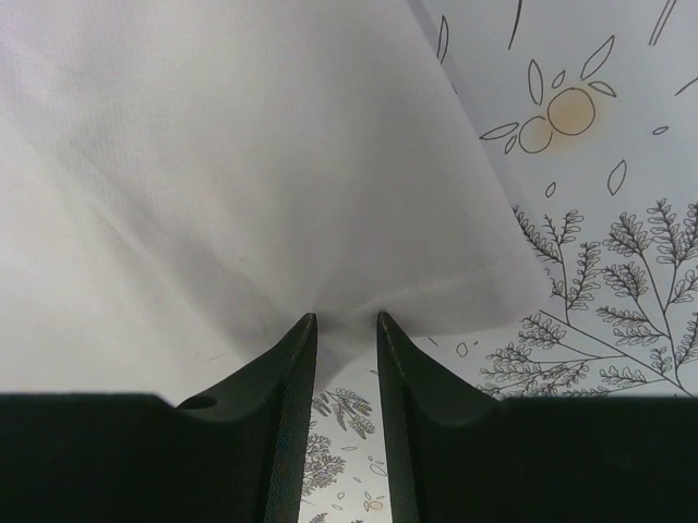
Question: how about pixel (195, 88), is it farther than 30 centimetres from the camera
(Y/N)
Answer: N

Question: how about pixel (418, 332), is it farther than 9 centimetres from the camera
(Y/N)
Answer: Y

Question: how about pixel (235, 181), is it farther than 7 centimetres from the camera
(Y/N)
Answer: Y

